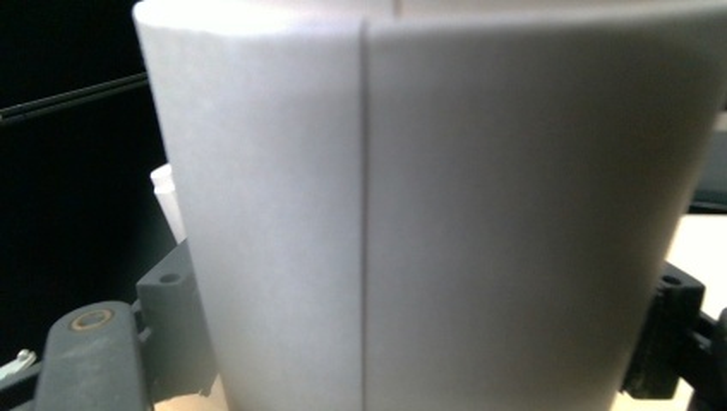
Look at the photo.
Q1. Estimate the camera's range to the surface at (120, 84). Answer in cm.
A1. Approximately 115.4 cm.

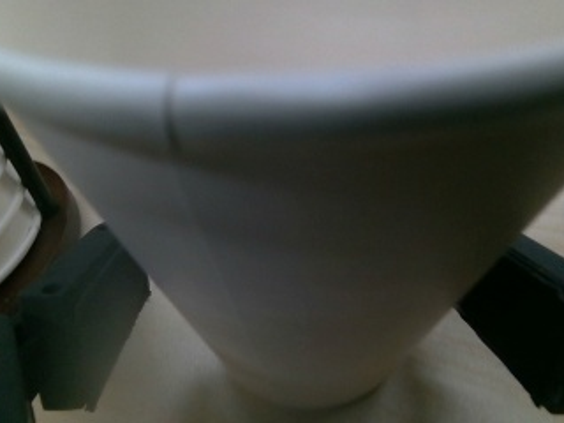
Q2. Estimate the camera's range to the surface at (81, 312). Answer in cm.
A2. Approximately 6.3 cm.

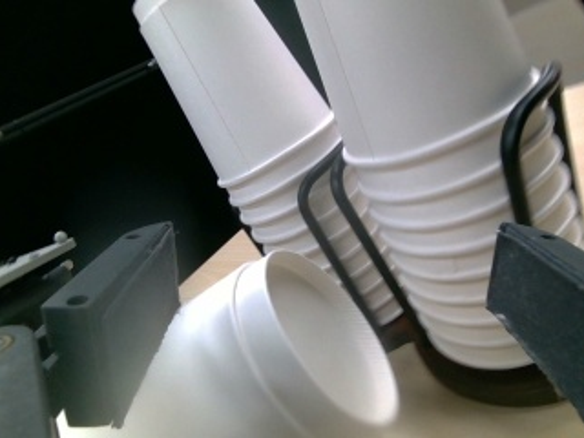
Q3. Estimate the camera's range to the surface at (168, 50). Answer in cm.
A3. Approximately 21.1 cm.

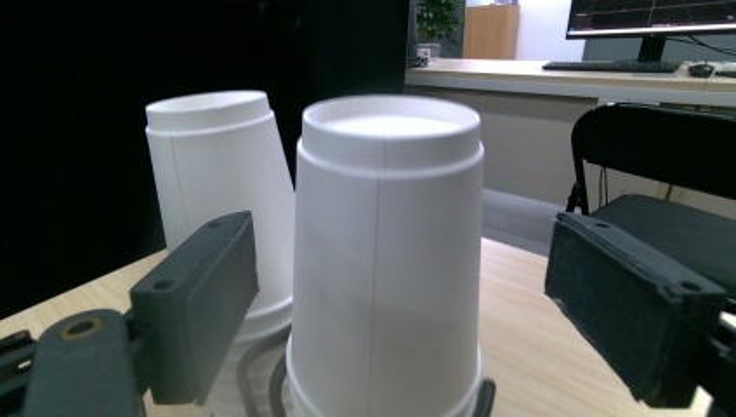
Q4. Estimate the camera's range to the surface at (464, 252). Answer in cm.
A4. Approximately 12.3 cm.

